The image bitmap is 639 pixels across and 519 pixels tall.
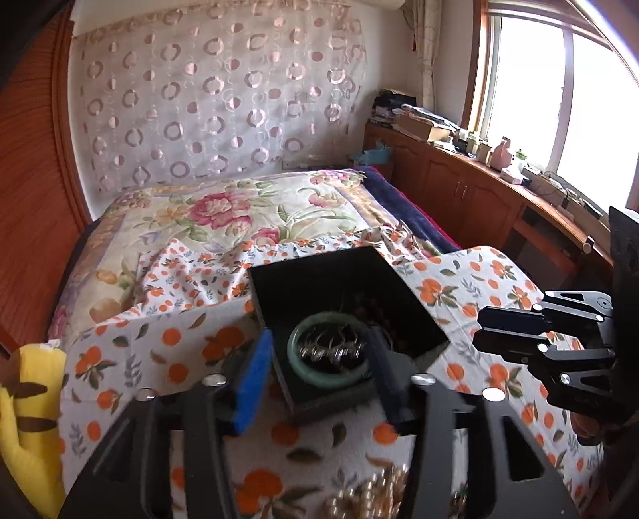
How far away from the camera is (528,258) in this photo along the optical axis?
3.803ft

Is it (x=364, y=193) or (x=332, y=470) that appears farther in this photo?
(x=364, y=193)

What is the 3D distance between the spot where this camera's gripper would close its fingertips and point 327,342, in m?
0.074

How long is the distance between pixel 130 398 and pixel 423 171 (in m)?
1.813

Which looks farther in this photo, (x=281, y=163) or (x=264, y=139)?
(x=281, y=163)

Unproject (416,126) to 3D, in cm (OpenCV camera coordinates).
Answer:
(69.4, -103.3, 143.4)

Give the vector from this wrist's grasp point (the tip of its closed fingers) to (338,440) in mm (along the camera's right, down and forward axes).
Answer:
(15, 94, 25)

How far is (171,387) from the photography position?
0.555 ft

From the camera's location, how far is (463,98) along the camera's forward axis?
1301mm

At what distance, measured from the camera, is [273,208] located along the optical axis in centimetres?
95.3

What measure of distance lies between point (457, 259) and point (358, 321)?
226 millimetres

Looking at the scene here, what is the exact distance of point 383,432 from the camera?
0.525ft

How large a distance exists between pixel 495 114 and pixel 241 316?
2141 millimetres

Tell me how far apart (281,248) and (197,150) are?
54.98 inches

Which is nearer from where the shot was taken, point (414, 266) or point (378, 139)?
point (414, 266)

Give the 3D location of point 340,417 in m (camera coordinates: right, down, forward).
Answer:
(0.016, 0.115, 0.169)

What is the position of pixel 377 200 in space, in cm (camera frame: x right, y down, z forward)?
(27.9, -34.1, 112.4)

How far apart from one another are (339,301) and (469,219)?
138.8 centimetres

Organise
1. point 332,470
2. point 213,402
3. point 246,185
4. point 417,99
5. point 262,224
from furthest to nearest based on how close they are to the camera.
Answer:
point 417,99, point 246,185, point 262,224, point 332,470, point 213,402

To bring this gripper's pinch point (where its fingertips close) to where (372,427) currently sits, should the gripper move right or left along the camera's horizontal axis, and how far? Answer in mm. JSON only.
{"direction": "right", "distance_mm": 42}

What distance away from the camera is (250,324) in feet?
0.754

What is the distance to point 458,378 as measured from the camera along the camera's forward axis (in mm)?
195

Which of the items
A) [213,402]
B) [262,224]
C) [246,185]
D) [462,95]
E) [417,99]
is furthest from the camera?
[417,99]

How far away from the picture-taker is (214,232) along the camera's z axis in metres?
0.818

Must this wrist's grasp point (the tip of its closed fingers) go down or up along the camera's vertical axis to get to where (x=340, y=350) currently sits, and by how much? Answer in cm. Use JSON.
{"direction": "down", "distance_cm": 2.8}

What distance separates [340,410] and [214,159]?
6.413 ft

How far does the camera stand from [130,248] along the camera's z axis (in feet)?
2.188
